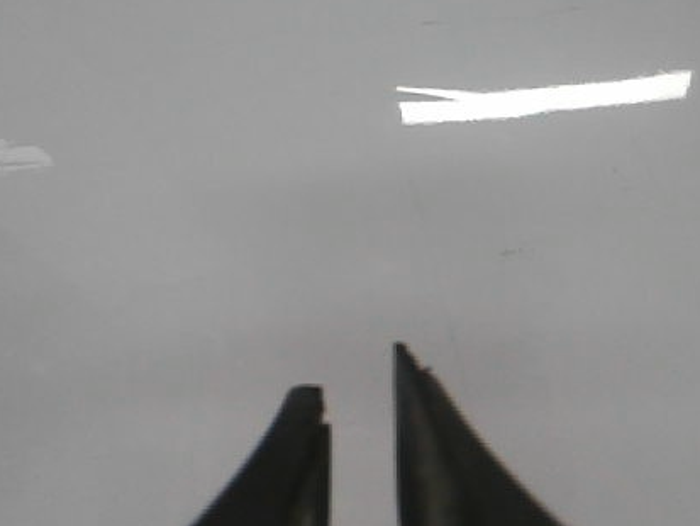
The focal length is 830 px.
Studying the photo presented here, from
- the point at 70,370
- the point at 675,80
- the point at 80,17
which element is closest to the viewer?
the point at 675,80

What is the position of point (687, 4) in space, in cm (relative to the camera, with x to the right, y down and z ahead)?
(13.4, -10.3, 32.9)

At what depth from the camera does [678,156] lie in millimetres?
338

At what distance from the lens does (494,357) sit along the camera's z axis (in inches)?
14.17

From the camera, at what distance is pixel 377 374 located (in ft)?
1.207

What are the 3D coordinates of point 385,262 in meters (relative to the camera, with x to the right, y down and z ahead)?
(0.015, 0.000, 0.359)

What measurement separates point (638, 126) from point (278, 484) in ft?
0.954

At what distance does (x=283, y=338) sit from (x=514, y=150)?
12.9 centimetres

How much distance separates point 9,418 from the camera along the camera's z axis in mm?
401

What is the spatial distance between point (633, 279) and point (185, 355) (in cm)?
19.7

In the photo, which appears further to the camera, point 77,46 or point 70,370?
point 70,370

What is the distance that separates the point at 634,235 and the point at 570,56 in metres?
0.078

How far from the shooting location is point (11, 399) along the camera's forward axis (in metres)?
0.399

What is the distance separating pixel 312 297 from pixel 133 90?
0.394 ft

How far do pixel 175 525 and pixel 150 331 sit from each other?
9.1 cm

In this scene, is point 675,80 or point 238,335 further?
point 238,335

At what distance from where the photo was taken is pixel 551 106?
1.117 ft

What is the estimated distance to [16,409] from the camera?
1.310 feet

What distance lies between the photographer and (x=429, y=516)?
0.088m

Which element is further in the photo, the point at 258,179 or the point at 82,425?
the point at 82,425

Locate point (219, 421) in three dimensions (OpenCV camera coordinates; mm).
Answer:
(-59, 71, 382)

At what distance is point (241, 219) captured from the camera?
0.365 m

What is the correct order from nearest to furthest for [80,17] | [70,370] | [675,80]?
[675,80] → [80,17] → [70,370]
